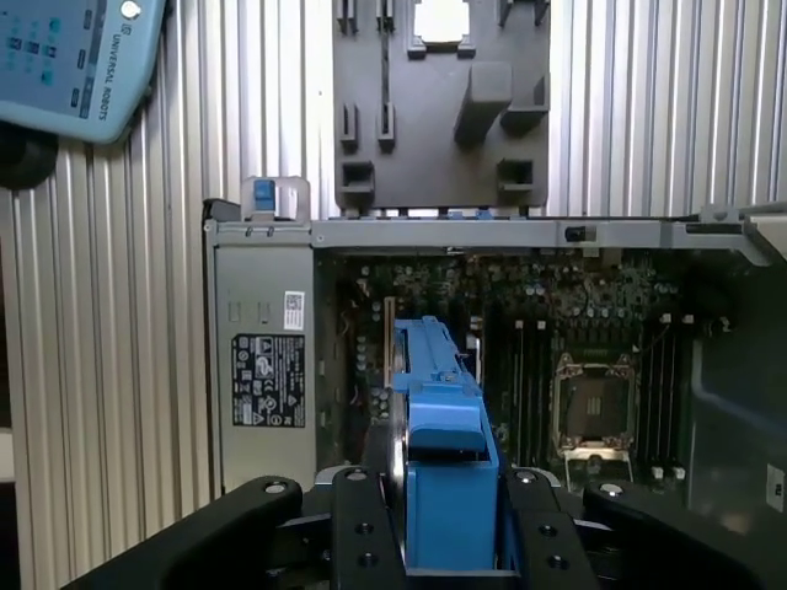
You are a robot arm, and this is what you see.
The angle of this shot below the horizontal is 86°.
